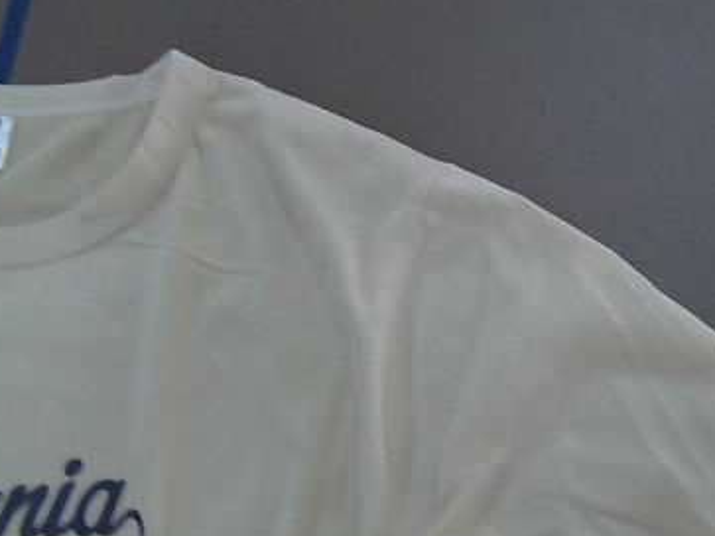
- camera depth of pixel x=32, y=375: 365 millimeters.
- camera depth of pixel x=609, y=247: 349 millimeters.
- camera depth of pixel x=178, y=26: 426 millimeters.
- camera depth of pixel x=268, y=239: 373 millimeters.
